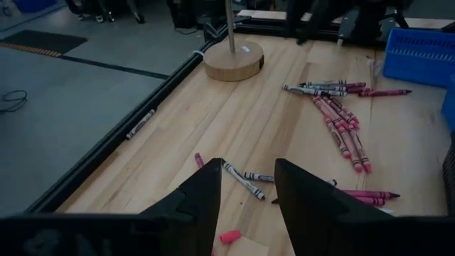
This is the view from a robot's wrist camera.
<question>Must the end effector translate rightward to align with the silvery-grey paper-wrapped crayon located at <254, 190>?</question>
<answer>Yes</answer>
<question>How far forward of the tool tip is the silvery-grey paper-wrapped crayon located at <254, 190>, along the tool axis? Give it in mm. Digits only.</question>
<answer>167</answer>
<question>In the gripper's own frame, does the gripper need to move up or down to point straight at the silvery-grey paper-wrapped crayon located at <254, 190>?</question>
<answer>down</answer>
